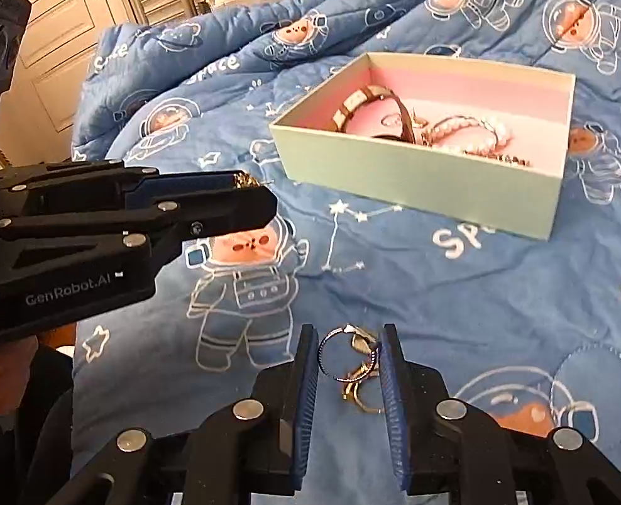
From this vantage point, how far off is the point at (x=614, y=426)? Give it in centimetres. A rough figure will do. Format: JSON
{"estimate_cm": 12}
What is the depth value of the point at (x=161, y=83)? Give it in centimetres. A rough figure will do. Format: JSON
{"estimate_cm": 44}
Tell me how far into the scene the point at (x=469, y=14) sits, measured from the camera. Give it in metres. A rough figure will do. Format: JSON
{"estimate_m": 0.34}
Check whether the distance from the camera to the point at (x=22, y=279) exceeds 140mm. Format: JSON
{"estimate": false}
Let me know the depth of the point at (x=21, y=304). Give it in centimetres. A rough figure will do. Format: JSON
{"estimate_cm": 8}
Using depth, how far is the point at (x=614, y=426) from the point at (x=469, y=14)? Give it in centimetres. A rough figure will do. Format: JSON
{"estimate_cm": 41}
